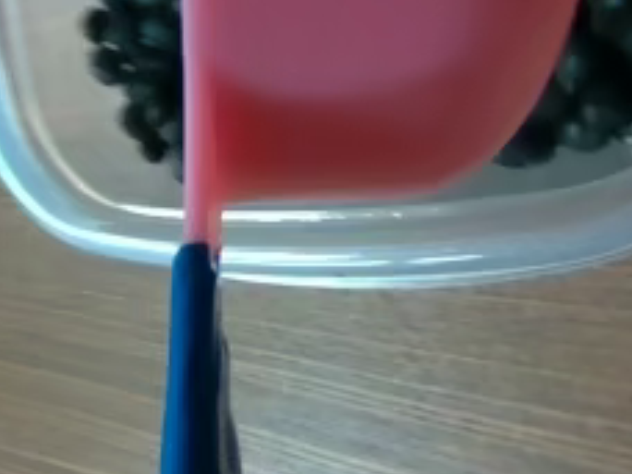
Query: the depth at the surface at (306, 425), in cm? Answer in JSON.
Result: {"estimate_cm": 25.7}
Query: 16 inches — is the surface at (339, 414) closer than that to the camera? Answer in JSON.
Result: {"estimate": true}
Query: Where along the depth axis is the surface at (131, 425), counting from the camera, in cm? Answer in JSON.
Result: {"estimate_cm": 30.0}
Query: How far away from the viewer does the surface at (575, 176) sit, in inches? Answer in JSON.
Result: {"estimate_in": 5.9}
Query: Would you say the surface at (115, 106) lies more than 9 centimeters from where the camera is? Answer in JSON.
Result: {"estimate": true}
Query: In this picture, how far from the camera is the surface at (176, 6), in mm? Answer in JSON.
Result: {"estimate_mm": 193}
